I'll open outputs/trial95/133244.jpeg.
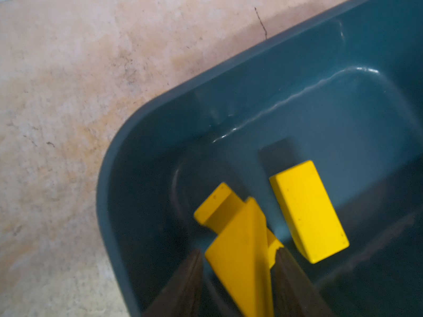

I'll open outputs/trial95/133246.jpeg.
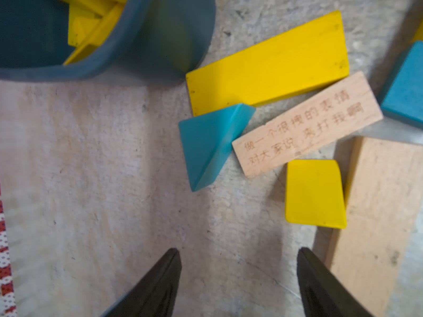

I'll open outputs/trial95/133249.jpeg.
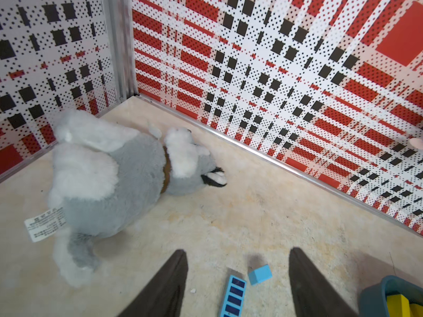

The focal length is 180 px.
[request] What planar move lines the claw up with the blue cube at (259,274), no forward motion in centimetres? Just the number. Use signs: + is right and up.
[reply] 3.5, -19.4
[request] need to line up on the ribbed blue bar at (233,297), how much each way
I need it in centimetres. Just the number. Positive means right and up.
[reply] -0.6, -20.4
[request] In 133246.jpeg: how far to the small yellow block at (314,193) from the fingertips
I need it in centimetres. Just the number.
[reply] 5.2
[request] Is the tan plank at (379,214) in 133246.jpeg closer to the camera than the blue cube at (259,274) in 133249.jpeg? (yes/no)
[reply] Yes.
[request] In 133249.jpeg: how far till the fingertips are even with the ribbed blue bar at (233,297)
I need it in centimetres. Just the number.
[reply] 8.5
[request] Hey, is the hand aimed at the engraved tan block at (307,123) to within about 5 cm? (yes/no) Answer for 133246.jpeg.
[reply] No.
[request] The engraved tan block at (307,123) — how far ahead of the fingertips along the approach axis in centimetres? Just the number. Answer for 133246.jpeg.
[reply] 3.0
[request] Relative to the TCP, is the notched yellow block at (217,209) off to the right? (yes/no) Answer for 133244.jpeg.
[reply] No.
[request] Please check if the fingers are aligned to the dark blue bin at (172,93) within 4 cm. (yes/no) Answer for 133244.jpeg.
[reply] No.
